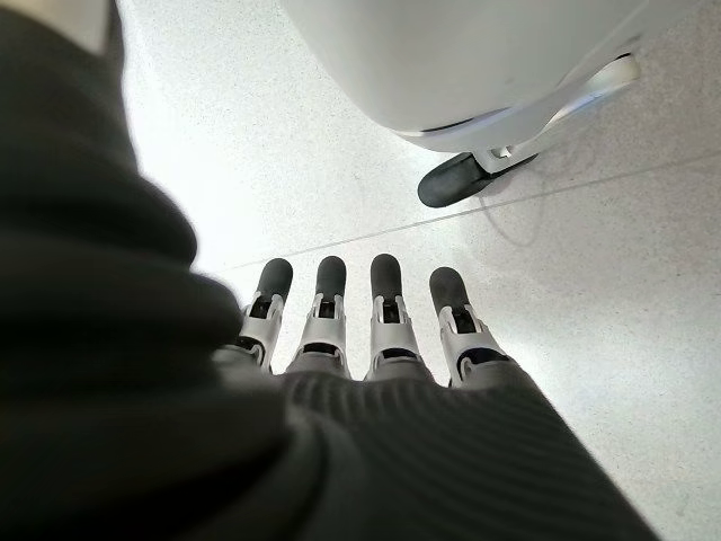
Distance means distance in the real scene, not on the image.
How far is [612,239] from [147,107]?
0.84 metres

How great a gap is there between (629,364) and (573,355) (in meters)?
0.07

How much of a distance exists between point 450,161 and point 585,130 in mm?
180

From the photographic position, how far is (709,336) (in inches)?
17.09

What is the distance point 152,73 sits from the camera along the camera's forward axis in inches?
26.42

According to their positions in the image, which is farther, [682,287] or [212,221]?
[212,221]

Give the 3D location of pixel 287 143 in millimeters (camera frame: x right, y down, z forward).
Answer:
(-79, -232, 613)

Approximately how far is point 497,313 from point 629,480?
307 millimetres

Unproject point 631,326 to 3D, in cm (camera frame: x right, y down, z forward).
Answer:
(41.5, 7.6, 46.5)

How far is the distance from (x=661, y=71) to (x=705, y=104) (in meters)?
0.07

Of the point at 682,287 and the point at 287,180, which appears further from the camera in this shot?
the point at 287,180

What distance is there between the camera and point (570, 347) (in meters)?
0.49

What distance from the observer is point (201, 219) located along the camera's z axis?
0.68 meters

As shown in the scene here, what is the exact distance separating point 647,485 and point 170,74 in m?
1.06

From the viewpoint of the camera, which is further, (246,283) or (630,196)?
(246,283)

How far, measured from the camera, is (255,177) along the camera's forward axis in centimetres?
64.0

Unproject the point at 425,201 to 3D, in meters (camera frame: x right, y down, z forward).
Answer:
(0.146, -0.110, 0.525)

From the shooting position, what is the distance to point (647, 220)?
1.468ft

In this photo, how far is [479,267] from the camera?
522 mm

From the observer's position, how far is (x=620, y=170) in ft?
1.49

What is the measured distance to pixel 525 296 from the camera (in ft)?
1.66
